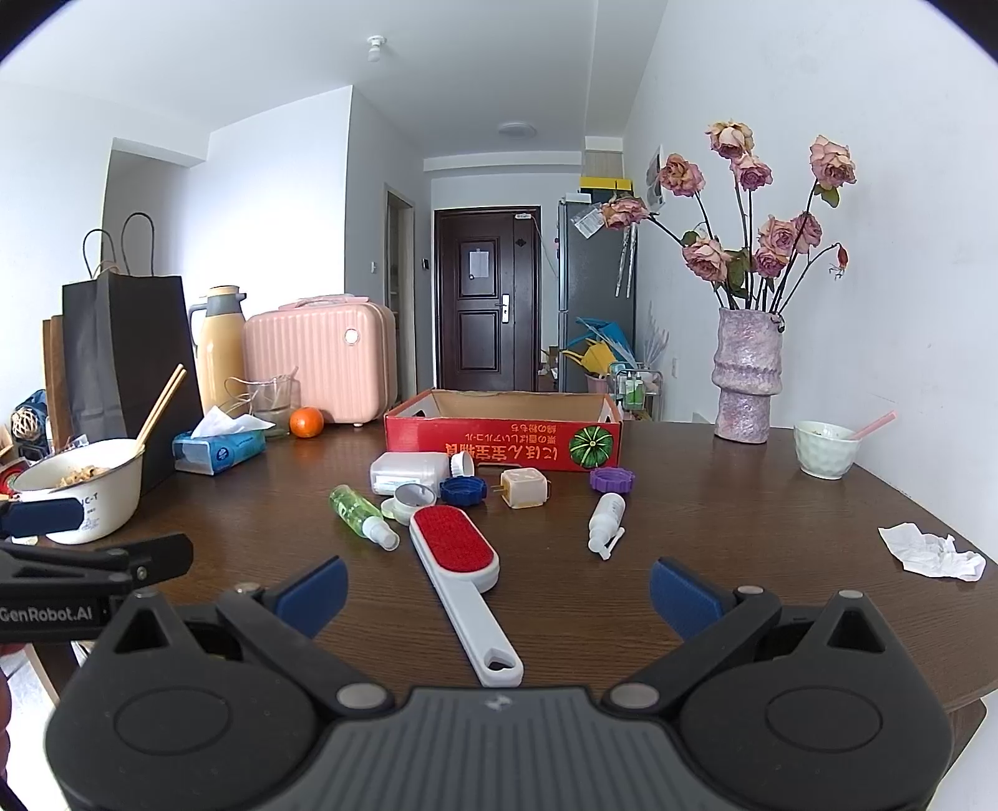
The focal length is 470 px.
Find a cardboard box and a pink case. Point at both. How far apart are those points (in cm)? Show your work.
Cardboard box: at (518, 429), depth ≈ 61.8 cm
Pink case: at (337, 339), depth ≈ 81.3 cm
Offset in the image plane ≈ 37.3 cm
Depth offset = 81.3 − 61.8 = 19.5 cm
Straight-line distance = √(offset in the image plane² + depth offset²) = √(37.3² + 19.5²) = 42.1 cm
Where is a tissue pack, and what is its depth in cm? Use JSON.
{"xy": [206, 454], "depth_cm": 59.3}
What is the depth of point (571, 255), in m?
3.103
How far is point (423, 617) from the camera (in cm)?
32.5
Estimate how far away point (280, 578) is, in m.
0.366
